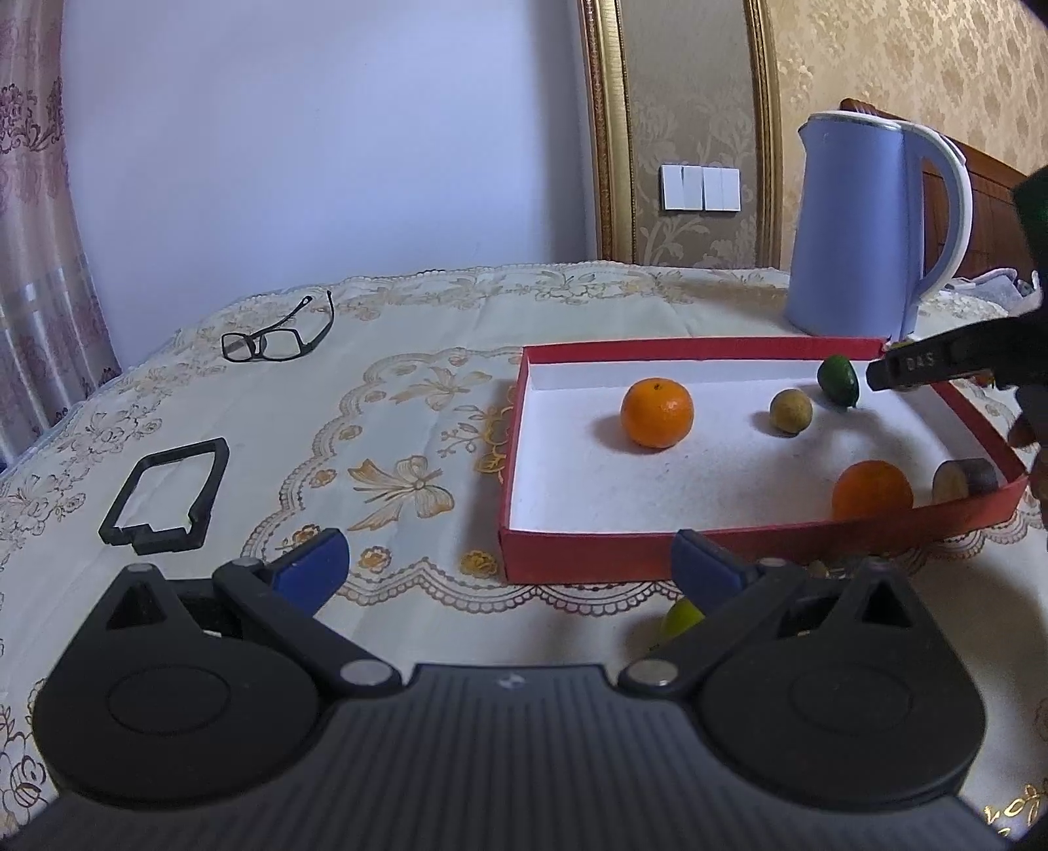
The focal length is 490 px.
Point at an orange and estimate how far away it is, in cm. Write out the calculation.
Pixel: (656, 415)
Endpoints: (657, 378), (657, 448)
Size in the image = 448 - 378 = 70 px
Real size ≈ 4.2 cm
Depth = focal length * real size / size in the image = 490 * 4.2 / 70 = 29.4 cm
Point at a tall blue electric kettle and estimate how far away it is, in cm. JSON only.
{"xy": [857, 270], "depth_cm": 36.2}
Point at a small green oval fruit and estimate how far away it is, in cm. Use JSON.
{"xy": [791, 406], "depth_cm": 27.3}
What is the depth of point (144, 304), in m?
0.952
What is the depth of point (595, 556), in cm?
19.3
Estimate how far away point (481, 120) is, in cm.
84.6
